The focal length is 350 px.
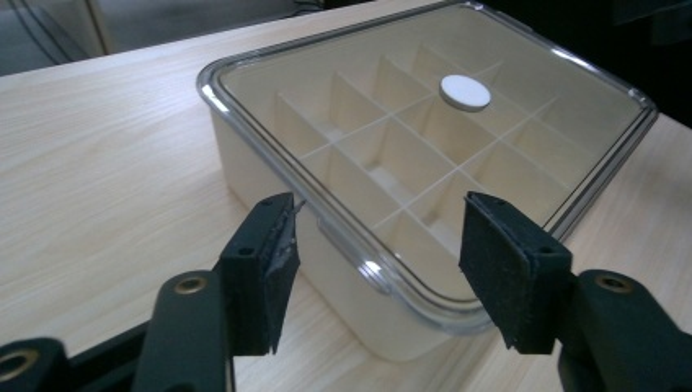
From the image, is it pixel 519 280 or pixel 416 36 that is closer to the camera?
pixel 519 280

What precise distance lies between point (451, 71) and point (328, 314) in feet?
0.805

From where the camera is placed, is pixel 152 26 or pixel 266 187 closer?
pixel 266 187

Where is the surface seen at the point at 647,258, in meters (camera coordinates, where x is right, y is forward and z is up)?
(0.248, 0.287, -0.052)

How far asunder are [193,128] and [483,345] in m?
0.259

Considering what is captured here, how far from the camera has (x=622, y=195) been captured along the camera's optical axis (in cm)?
33.4

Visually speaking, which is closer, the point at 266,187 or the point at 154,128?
the point at 266,187

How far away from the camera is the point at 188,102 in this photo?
0.980ft

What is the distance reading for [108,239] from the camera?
21.1 cm

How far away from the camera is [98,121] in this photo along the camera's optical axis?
26.7 cm

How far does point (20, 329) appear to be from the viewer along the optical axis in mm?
174

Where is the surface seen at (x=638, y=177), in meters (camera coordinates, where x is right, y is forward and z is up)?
(0.301, 0.358, 0.018)

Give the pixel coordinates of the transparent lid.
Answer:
(423, 139)

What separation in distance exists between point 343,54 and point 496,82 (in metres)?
0.173

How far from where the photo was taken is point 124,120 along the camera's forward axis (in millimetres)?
272

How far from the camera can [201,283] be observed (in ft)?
0.222

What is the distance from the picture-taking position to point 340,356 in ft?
0.637

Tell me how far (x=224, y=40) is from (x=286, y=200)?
1.114 ft
